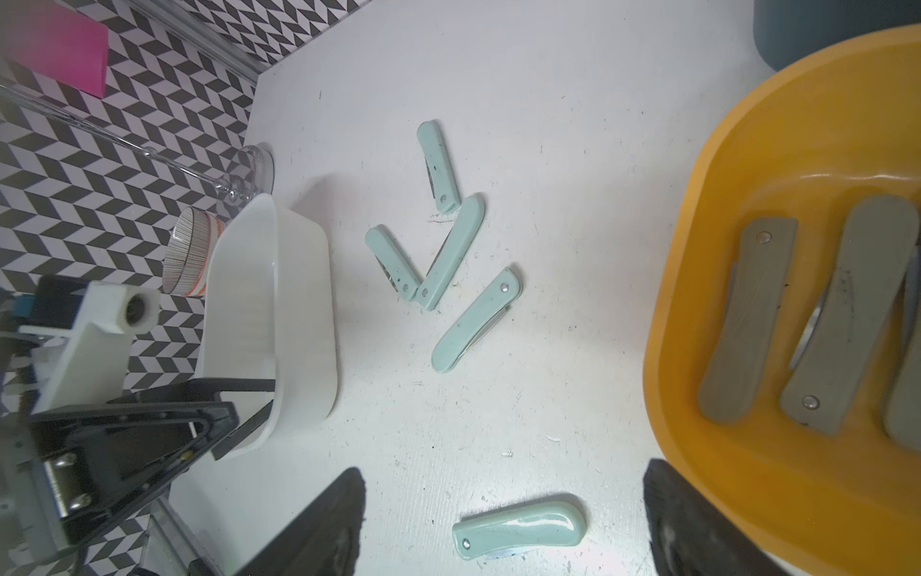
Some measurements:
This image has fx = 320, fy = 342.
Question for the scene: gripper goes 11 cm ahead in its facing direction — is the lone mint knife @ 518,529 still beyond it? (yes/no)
No.

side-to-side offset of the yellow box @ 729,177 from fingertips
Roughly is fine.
Right by 12 cm.

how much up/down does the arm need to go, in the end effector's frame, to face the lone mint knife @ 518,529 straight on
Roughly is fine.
Down by 12 cm.

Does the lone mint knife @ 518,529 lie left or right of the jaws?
Right.

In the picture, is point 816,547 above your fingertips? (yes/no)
No.

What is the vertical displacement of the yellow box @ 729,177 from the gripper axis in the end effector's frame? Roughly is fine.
Up by 7 cm.

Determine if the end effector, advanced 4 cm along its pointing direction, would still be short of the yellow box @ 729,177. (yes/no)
Yes.

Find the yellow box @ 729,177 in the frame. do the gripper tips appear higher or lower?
Lower.

